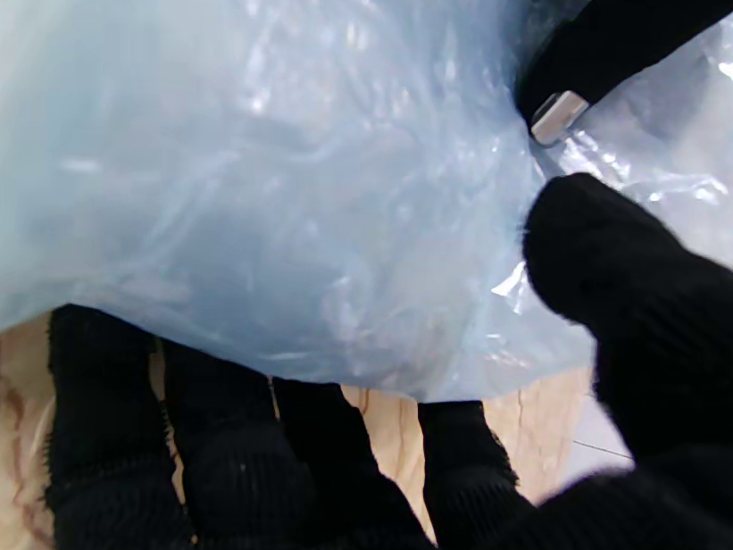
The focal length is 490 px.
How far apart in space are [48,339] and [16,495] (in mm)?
35

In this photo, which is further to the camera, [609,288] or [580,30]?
[580,30]

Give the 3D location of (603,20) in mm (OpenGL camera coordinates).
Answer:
(59, 63, -121)

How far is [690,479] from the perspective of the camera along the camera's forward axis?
5.0 cm

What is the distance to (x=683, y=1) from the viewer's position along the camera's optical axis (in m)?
0.11

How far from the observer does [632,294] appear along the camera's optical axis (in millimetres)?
64

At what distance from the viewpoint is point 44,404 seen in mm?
110

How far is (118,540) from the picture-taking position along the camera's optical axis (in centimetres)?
7.0

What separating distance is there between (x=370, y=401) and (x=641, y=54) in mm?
155

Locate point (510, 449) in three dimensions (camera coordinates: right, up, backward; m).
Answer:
(0.098, -0.119, -0.334)

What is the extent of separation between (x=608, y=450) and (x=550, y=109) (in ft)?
1.40

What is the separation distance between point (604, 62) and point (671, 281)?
0.285 ft

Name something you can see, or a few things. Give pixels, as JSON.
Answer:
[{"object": "sheet", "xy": [217, 170]}]

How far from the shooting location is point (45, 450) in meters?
0.11

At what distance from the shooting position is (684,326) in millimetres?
59

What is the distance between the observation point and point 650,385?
6.0 centimetres

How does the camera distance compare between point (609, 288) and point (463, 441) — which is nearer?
point (609, 288)

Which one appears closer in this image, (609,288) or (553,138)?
(609,288)
